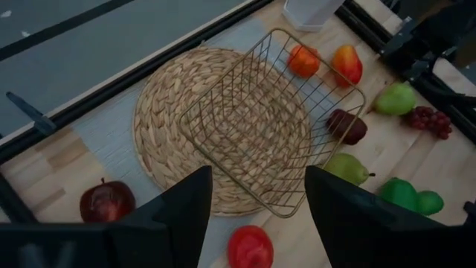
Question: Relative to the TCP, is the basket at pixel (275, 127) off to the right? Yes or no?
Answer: yes

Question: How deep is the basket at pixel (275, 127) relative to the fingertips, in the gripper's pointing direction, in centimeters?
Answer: 40.4

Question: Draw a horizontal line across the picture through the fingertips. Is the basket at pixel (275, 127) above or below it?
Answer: above

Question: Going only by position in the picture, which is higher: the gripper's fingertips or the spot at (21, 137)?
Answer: the spot at (21, 137)

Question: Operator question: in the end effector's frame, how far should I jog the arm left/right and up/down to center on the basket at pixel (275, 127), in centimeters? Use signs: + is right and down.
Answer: [6.6, 10.6]

